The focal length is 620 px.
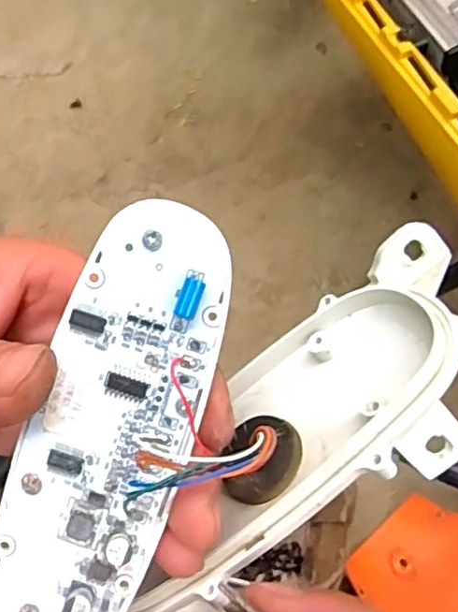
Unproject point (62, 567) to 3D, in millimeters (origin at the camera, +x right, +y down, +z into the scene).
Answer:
(-42, 65, 148)

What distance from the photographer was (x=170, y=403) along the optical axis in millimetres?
154

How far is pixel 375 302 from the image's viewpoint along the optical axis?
0.617 feet

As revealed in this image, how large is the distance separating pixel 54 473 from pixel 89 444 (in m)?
0.011

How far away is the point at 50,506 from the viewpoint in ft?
0.486

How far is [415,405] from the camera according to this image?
156mm

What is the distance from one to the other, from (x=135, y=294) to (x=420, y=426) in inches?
3.05

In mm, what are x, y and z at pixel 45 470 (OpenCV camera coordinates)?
(-46, 41, 148)

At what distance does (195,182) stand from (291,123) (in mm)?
178

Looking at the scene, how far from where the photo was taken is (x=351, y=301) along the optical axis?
18.8 centimetres

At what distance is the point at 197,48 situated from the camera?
927 mm

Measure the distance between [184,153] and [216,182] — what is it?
0.065 metres

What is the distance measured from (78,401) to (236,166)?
2.417 ft

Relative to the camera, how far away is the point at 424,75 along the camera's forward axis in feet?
2.011

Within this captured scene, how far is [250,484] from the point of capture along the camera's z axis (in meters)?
0.174

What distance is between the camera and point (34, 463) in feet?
0.486

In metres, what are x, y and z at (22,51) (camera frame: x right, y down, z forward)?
(-0.313, -0.384, 0.904)

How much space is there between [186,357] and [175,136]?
0.752 meters
